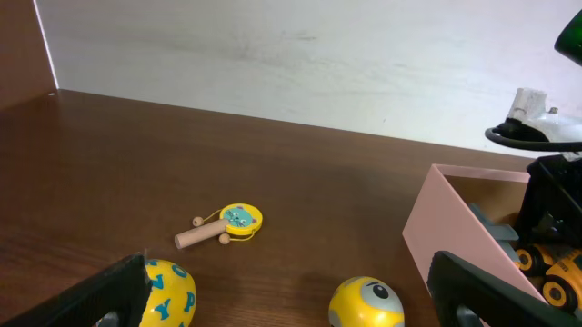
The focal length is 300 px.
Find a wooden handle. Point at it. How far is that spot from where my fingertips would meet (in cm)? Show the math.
Where the fingertips would meet: at (289, 268), depth ≈ 9.5 cm
Wooden handle: at (195, 235), depth ≈ 30.5 cm
Forward = object depth − fingertip depth = 30.5 − 9.5 = 21.0 cm
Right of the fingertips ≈ -10.0 cm
Down from the fingertips ≈ 4.0 cm
Distance = √(forward² + right² + down²) = √(21.0² + (-10.0)² + 4.0²) = 23.6 cm
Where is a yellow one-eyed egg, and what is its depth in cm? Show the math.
Position in the image: (365, 304)
Edge pixels: (330, 302), (400, 302)
Apparent size = 400 − 330 = 70 px
Real size ≈ 5.3 cm
Depth = focal length × real size / apparent size = 300 × 5.3 / 70 = 22.7 cm
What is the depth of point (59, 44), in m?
0.590
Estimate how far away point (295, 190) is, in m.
0.421
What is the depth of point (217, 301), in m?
0.262
